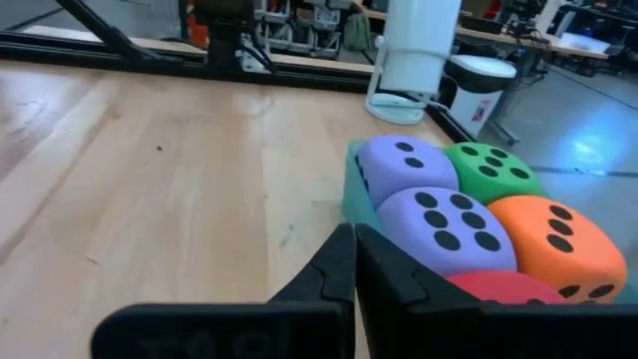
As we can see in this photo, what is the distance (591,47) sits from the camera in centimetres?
220.8

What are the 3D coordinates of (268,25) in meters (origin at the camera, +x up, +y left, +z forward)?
(0.956, 0.326, 1.957)

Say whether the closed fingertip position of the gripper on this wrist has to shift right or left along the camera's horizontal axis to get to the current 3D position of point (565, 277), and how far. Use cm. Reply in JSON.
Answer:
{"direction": "right", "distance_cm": 14.6}

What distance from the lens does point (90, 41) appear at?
0.54 metres

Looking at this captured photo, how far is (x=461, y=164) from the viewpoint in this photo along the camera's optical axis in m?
0.29

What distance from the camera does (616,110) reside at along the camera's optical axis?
3679 millimetres

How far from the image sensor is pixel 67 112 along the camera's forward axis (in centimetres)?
39.3

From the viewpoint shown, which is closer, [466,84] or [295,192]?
[295,192]

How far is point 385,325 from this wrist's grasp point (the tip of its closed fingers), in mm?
42

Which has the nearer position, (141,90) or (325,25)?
(141,90)

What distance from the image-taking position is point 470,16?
211.0 centimetres

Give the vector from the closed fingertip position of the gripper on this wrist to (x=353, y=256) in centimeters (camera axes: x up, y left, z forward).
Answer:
(0.0, 0.3, -3.0)

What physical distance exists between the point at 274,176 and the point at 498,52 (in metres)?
2.67

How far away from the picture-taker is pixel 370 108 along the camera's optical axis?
0.54 meters

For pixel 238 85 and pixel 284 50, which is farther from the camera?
pixel 284 50

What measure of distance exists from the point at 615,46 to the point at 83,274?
6.60 meters

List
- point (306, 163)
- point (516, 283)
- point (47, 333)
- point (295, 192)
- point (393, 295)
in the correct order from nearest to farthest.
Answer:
1. point (393, 295)
2. point (516, 283)
3. point (47, 333)
4. point (295, 192)
5. point (306, 163)

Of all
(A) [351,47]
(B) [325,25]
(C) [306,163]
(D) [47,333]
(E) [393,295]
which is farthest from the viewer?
(A) [351,47]

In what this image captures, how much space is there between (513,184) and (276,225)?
0.685ft

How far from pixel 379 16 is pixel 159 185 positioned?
6.341 ft

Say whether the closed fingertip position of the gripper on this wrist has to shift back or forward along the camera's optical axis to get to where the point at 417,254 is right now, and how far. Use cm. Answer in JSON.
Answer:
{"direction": "forward", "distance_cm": 8.8}

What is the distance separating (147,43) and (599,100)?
5040mm

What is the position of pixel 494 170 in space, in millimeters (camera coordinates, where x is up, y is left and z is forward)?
(11, -151, 282)

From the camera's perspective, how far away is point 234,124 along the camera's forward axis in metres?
0.44

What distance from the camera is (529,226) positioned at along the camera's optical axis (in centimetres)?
22.8

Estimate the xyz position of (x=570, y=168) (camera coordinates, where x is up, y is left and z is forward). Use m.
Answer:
(0.106, -1.825, 2.348)

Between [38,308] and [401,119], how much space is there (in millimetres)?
479
